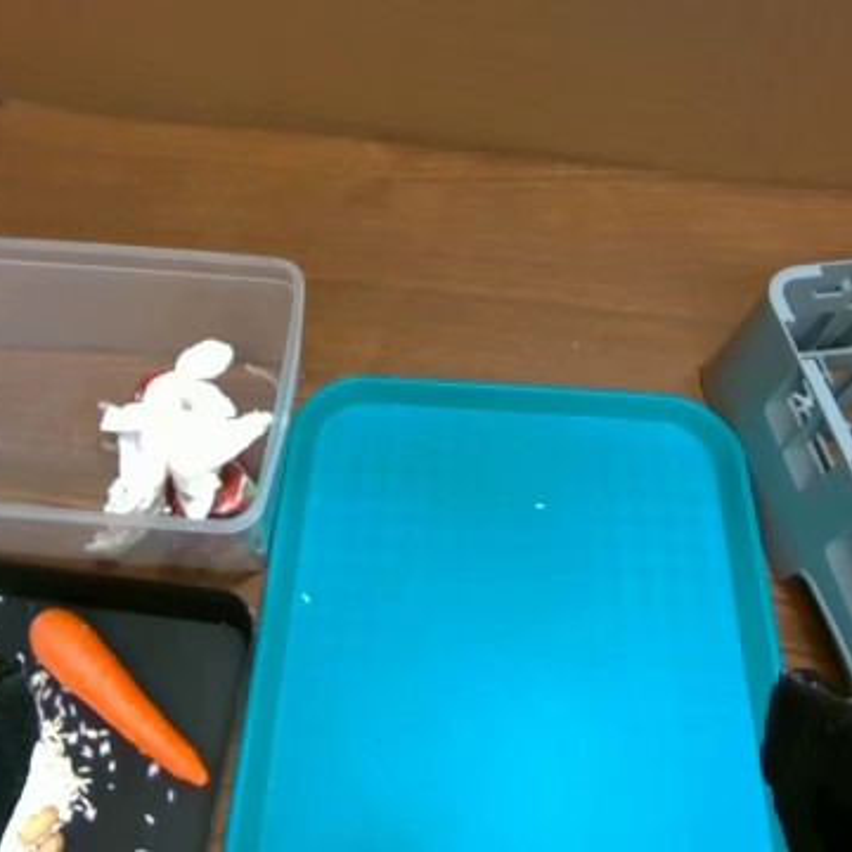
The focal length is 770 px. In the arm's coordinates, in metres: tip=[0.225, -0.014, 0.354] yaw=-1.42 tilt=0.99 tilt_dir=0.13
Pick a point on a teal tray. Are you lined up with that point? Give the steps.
Teal tray: pixel (519, 666)
Spot straight below the gripper: (372, 840)
Error right in the picture ≈ 0.085 m
Error up in the picture ≈ 0.091 m
Picture right, in the arm's axes = (cos(yaw), sin(yaw)) = (cos(-1.42), sin(-1.42)) = (0.150, -0.989)
Picture up, in the arm's axes = (-sin(yaw), cos(yaw)) = (0.989, 0.150)
Move = error right * picture right + error up * picture up = 0.085 * (0.150, -0.989) + 0.091 * (0.989, 0.150) = (0.103, -0.070) m
Goal = tip + move = (0.225, -0.014) + (0.103, -0.070) = (0.328, -0.084) m
Distance to move = sqrt(0.103^2 + (-0.070)^2) = 0.125 m
Lined up (within 0.02 m)? 0.125 >= 0.02, so no
